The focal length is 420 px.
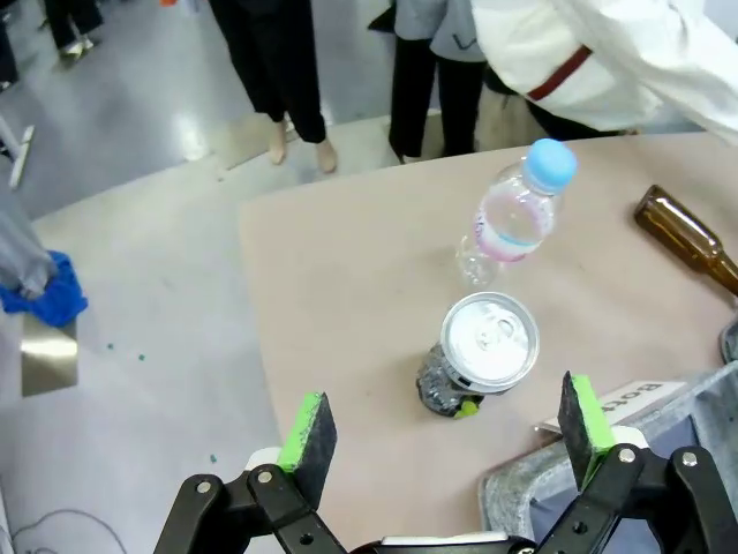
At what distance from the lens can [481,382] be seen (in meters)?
0.210

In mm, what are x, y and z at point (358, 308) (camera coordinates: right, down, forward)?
(-10, 22, 365)

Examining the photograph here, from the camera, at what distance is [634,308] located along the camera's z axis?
0.375 m

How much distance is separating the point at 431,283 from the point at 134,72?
245.9 centimetres

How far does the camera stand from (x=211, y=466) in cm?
104.3

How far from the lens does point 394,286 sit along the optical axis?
37.6cm

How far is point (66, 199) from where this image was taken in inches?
59.49

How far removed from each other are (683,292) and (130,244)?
160.1 centimetres

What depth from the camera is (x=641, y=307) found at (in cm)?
37.6

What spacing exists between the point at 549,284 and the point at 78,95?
2.677m

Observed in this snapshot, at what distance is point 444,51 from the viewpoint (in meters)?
1.095

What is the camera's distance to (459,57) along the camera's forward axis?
109.8cm

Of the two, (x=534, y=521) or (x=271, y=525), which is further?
(x=534, y=521)

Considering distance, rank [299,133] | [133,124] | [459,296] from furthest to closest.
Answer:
[133,124]
[299,133]
[459,296]

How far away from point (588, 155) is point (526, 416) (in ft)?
1.145

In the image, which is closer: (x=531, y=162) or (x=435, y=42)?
(x=531, y=162)

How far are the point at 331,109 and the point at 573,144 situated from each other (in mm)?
1559

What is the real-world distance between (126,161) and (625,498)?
79.20 inches

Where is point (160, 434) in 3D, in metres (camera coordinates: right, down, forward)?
(-0.618, 0.446, 1.076)

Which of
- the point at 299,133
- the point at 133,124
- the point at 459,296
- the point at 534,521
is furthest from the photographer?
the point at 133,124

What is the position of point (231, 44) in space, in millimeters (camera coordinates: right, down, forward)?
(-442, -763, 1134)

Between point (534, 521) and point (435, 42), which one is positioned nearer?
point (534, 521)

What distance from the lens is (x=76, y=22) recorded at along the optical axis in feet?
6.773
